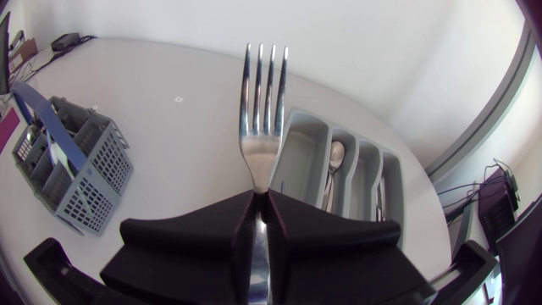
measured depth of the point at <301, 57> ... 54.9 cm
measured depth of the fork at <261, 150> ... 9.5 cm
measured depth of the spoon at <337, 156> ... 37.0 cm
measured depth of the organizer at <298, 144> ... 39.5 cm
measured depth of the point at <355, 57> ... 49.8 cm
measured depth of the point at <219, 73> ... 50.5 cm
